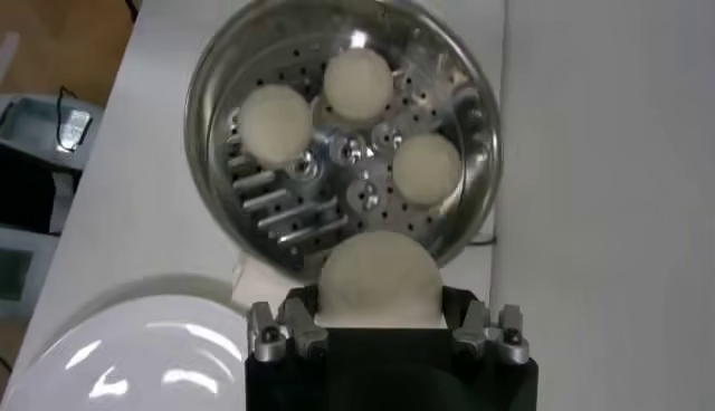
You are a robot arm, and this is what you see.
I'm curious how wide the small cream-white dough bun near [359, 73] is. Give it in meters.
0.073 m.
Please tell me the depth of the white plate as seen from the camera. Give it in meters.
0.446 m.
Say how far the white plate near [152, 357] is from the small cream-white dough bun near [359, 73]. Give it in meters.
0.417 m.
